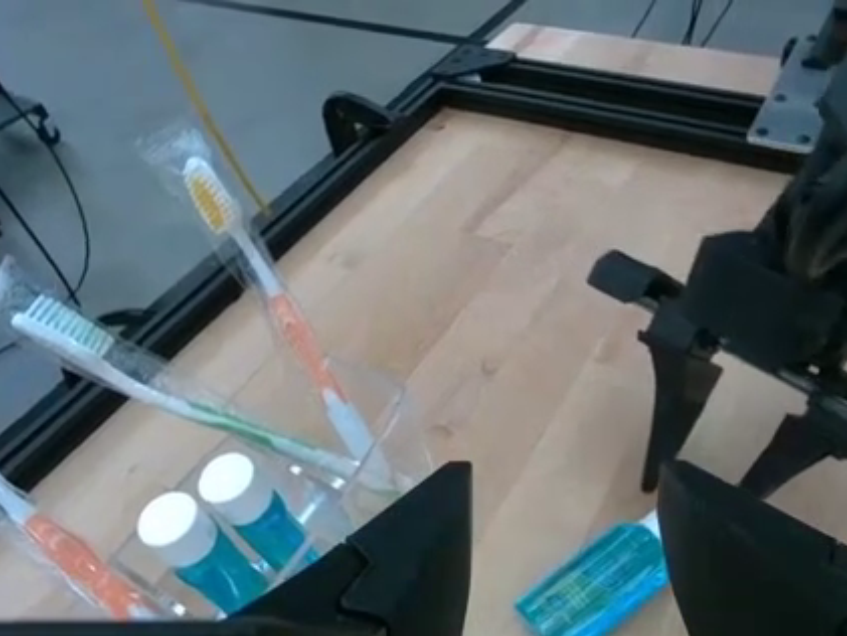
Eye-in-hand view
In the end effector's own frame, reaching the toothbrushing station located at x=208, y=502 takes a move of 0.12m left, 0.08m down and 0.12m forward.
